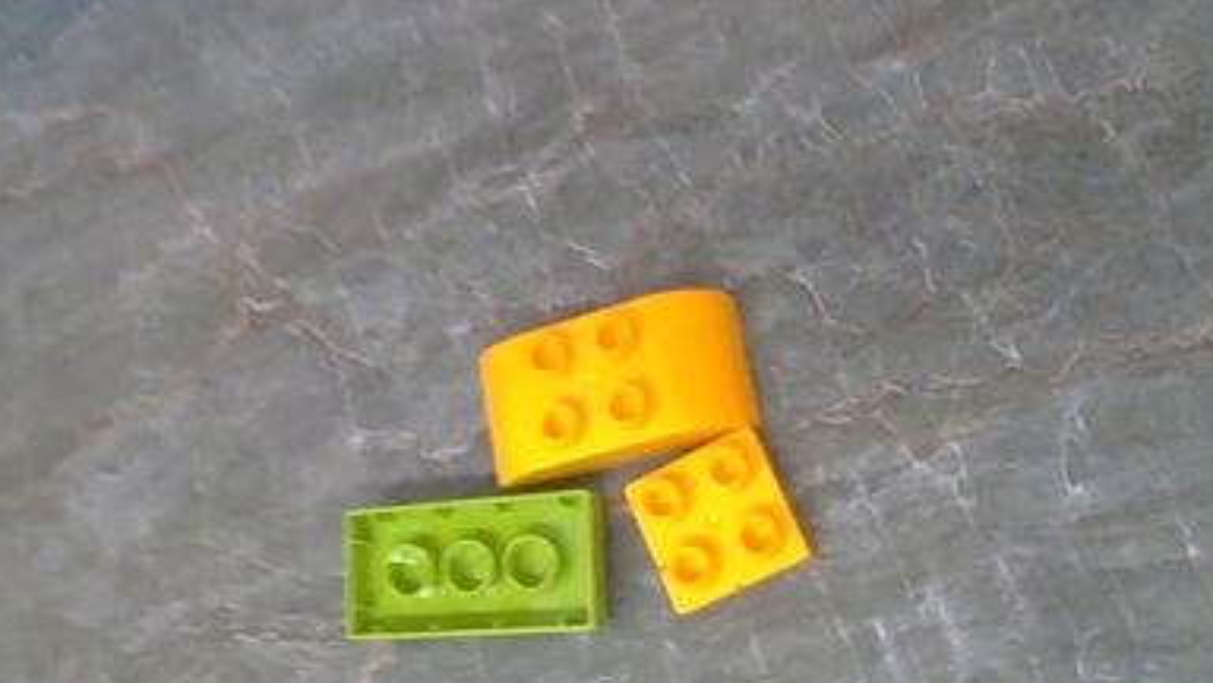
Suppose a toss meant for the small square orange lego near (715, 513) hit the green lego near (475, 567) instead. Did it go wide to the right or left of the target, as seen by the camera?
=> left
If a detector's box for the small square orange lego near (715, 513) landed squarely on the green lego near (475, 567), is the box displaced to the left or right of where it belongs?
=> left
